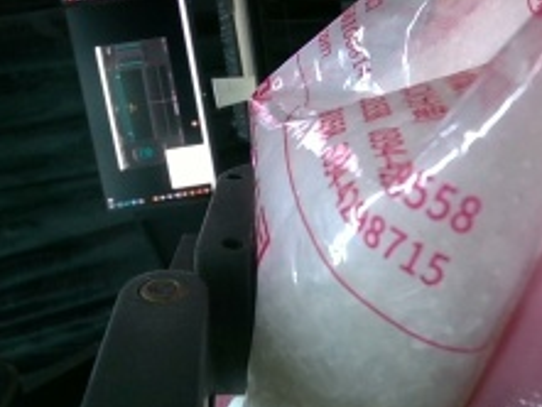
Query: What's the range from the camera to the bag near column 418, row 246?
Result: 0.06 m
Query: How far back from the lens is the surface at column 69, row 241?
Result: 2.35 m
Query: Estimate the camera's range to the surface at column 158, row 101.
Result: 1.90 m
